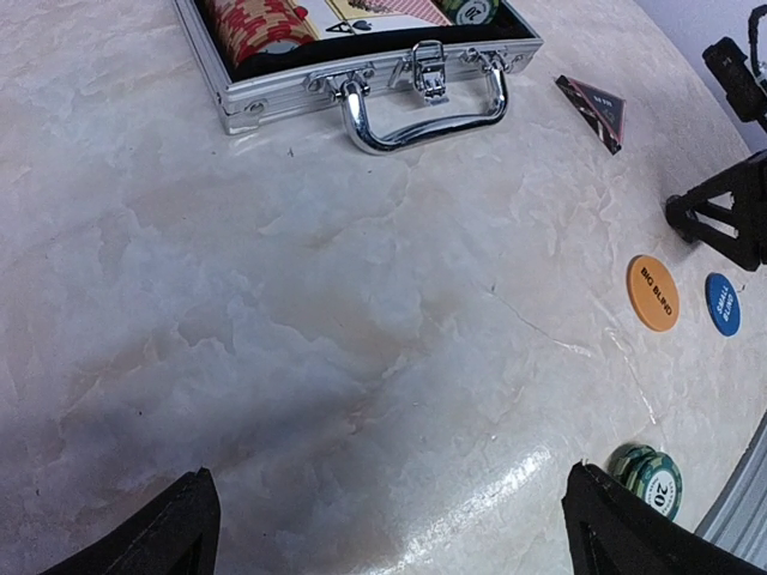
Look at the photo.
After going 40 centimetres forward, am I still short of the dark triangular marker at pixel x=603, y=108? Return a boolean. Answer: False
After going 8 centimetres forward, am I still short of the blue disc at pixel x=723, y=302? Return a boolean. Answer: True
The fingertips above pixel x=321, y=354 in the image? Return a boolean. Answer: False
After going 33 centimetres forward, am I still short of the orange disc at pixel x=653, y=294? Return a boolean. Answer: False
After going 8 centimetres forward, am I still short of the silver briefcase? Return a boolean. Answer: True
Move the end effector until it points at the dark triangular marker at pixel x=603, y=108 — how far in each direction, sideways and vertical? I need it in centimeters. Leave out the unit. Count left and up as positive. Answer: -16.0, +9.0
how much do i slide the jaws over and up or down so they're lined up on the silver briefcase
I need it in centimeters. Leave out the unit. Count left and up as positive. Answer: +1.7, +9.8
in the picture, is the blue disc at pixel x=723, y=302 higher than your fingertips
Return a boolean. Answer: True
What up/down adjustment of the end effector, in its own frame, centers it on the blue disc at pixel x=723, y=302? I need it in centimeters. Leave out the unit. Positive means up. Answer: -3.1
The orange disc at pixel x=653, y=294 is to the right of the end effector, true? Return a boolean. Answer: True
